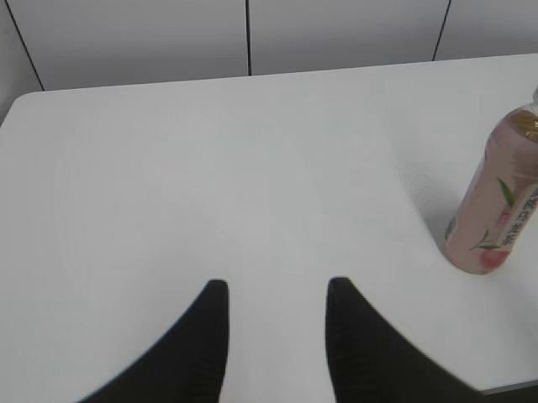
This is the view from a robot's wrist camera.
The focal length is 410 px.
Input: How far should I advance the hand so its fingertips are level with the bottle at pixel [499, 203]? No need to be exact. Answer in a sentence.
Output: In the pointing direction, the distance still to close between the jaws and the bottle at pixel [499, 203] is 23 centimeters.
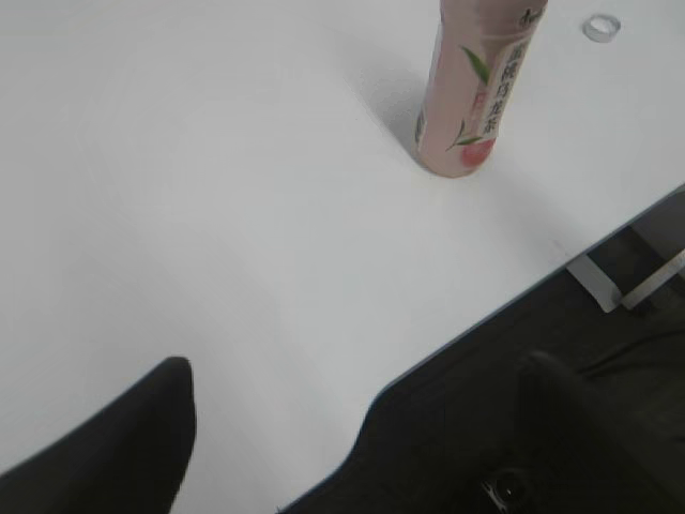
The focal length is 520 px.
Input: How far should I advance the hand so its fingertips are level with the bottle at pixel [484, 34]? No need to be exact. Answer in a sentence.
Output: In the pointing direction, the distance still to close between the jaws and the bottle at pixel [484, 34] is 23 centimeters.
